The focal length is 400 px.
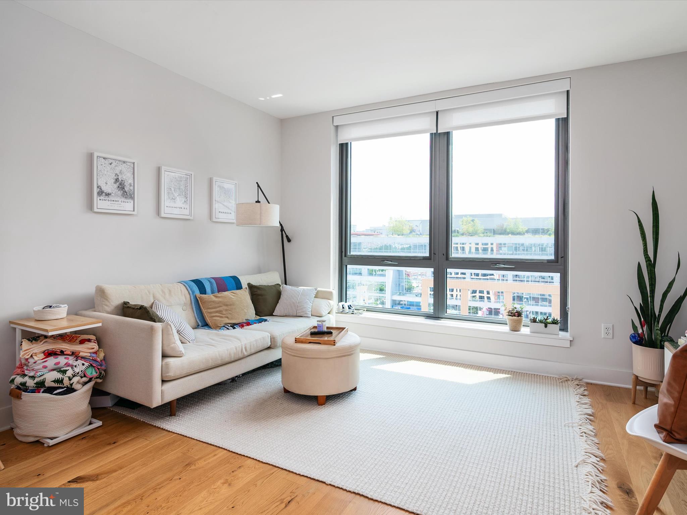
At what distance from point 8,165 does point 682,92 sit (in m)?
5.00

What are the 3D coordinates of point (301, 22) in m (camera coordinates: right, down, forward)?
(-0.30, -1.67, 2.82)

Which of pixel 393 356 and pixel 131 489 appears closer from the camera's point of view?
pixel 131 489

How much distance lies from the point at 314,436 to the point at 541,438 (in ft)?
4.58

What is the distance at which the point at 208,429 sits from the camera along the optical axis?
2.55m

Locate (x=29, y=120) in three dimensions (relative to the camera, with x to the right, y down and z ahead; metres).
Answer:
(-2.11, -0.92, 2.66)

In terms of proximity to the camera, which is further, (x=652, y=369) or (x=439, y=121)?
(x=439, y=121)

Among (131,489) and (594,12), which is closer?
(131,489)

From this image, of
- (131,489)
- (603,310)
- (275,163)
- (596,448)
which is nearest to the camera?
(131,489)

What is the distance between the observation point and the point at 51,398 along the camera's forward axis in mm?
2307

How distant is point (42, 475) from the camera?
6.61 ft

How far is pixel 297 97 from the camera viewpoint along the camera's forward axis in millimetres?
4312

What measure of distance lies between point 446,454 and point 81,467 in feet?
6.49

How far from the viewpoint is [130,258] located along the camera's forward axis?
10.9 feet

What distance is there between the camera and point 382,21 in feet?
9.18

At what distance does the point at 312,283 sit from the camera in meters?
4.94

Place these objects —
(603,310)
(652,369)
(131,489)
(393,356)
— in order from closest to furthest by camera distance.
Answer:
(131,489), (652,369), (603,310), (393,356)

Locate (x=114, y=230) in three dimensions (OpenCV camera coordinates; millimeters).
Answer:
(-1848, -221, 3201)

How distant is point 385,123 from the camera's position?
4.57 m

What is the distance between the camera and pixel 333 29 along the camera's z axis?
291 centimetres

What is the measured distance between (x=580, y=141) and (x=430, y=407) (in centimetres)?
269

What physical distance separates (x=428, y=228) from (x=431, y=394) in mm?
1972

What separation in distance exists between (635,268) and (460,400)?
1916mm
